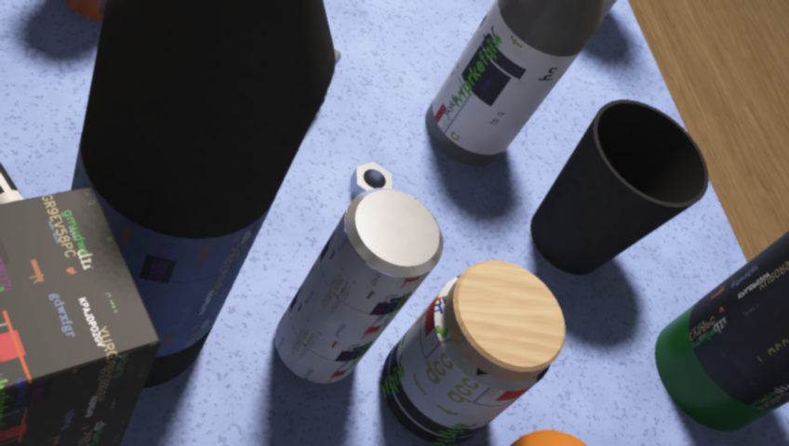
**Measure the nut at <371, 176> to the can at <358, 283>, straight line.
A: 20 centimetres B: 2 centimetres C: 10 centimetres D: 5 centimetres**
A

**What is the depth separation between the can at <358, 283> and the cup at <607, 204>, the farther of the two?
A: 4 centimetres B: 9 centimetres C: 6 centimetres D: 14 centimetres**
D

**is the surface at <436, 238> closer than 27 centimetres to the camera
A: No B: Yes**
A

